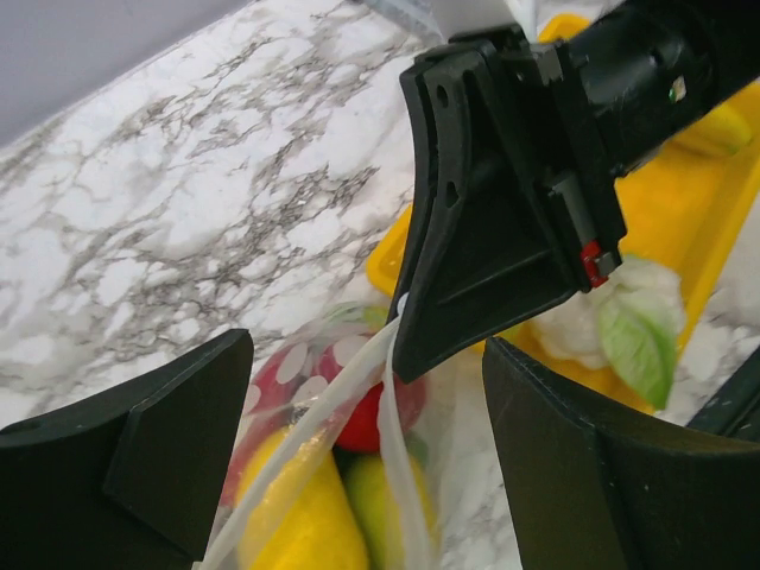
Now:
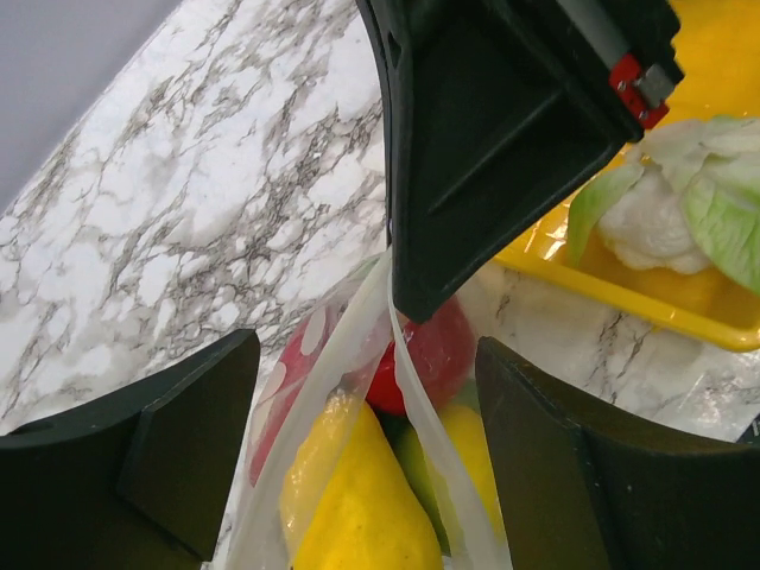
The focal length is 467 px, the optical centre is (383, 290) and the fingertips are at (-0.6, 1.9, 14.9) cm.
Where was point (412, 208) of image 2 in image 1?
[427, 300]
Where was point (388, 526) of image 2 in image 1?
[331, 539]
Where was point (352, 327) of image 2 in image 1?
[349, 375]
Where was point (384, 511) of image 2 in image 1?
[328, 526]
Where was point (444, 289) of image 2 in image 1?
[430, 361]
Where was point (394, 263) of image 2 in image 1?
[399, 334]
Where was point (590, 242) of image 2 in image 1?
[522, 331]
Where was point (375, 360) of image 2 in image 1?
[352, 405]
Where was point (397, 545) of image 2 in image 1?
[335, 555]
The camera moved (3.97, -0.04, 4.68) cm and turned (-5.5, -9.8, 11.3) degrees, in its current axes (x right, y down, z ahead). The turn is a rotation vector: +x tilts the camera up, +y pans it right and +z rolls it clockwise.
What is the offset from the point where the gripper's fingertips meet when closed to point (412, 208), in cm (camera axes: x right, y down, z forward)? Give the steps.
Match in image 1: (427, 300)
Lens distortion: small
With the camera's turn undone = (427, 300) rotated by (5.5, 9.8, -11.3) degrees = (506, 238)
Parallax in x = 506 - 412 = 94 px
Pixels from centre = 506 - 383 = 123 px
Depth = (focal length * move right - pixels from centre * move ahead) / parallax = (467 * 3.97 - 123 * 4.68) / 94 = (1853.99 - 575.64) / 94 = 1278.35 / 94 = 13.6 cm
Right of the camera = (x - centre x) * depth / focal length = (412 - 383) * 13.6 / 467 = 0.8 cm
Down from the camera = (y - centre y) * depth / focal length = (208 - 290) * 13.6 / 467 = -2.4 cm
Offset = (right, down, depth) - fingertips = (0.8, -2.4, 13.6) - (-0.6, 1.9, 14.9) = (1.4, -4.3, -1.3) cm
Between the fingers? no
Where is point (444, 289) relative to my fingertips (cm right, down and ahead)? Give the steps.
Match in image 1: (430, 361)
Lens distortion: small
With the camera's turn undone = (430, 361) rotated by (5.5, 9.8, -11.3) degrees = (521, 299)
Parallax in x = 521 - 444 = 77 px
Pixels from centre = 521 - 383 = 138 px
Depth = (focal length * move right - pixels from centre * move ahead) / parallax = (467 * 3.97 - 138 * 4.68) / 77 = (1853.99 - 645.84) / 77 = 1208.15 / 77 = 15.7 cm
Right of the camera = (x - centre x) * depth / focal length = (444 - 383) * 15.7 / 467 = 2.1 cm
Down from the camera = (y - centre y) * depth / focal length = (289 - 290) * 15.7 / 467 = 0.0 cm
Offset = (right, down, depth) - fingertips = (2.1, 0.0, 15.7) - (-0.6, 1.9, 14.9) = (2.7, -1.9, 0.8) cm
Between the fingers? no
